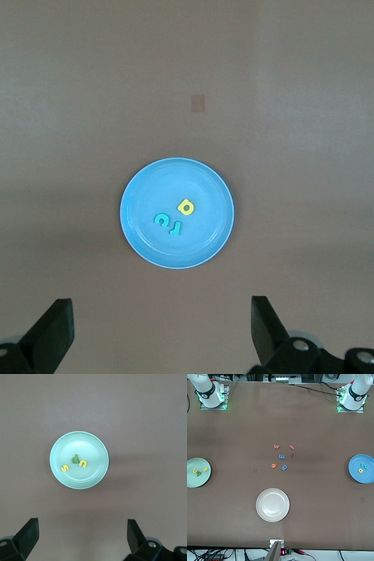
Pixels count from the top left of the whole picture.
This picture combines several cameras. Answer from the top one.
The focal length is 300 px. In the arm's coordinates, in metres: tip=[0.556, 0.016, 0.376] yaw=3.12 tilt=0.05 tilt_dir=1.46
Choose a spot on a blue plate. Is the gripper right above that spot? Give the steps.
Blue plate: at (205, 234)
Spot straight below the gripper: (178, 194)
Gap right in the image ≈ 0.047 m
Gap up in the image ≈ -0.074 m
Image right, in the arm's axes = (cos(yaw), sin(yaw)) = (cos(3.12), sin(3.12)) = (-1.000, 0.022)
Image up, in the arm's axes = (-sin(yaw), cos(yaw)) = (-0.022, -1.000)
Move = gap right × image right + gap up × image up = 0.047 × (-1.000, 0.022) + (-0.074) × (-0.022, -1.000) = (-0.045, 0.075) m
Target = tip + move = (0.556, 0.016) + (-0.045, 0.075) = (0.511, 0.091) m
Distance to move = √((-0.045)² + 0.075²) = 0.087 m
Lined up (within 0.02 m)? 0.087 ≥ 0.02, so no
